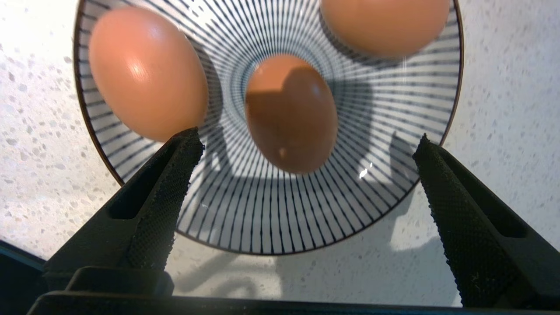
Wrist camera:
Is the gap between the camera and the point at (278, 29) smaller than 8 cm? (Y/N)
N
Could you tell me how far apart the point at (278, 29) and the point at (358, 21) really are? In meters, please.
0.049 m
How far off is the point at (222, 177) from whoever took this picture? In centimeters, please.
16.9 cm
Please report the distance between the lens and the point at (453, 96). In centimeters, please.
14.9 cm
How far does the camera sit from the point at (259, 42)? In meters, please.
0.150 m
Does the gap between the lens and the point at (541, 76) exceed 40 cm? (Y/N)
N
